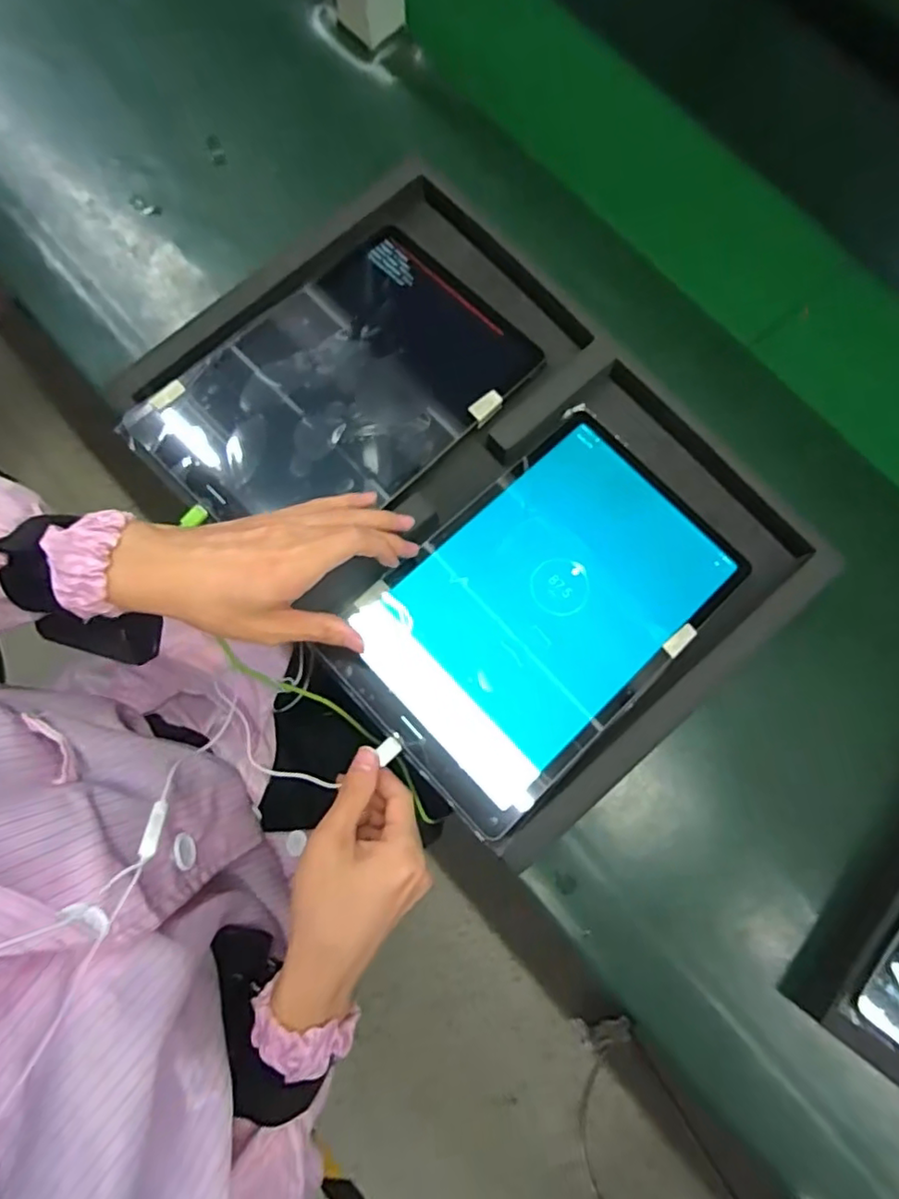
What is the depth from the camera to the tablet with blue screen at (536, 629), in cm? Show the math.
Edge pixels: (406, 743), (662, 487)
Physical span across the line of sight ≈ 24.0 cm
Apparent span = √((662 - 406)² + (743 - 487)²) = 362 px
Focal length ≈ 610 px
Distance = focal length × physical span / apparent span = 610 × 24.0 / 362 = 40.4 cm
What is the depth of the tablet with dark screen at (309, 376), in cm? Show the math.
Edge pixels: (193, 499), (478, 300)
Physical span across the line of sight ≈ 24.7 cm
Apparent span = √((478 - 193)² + (499 - 300)²) = 348 px
Distance = focal length × physical span / apparent span = 610 × 24.7 / 348 = 43.3 cm
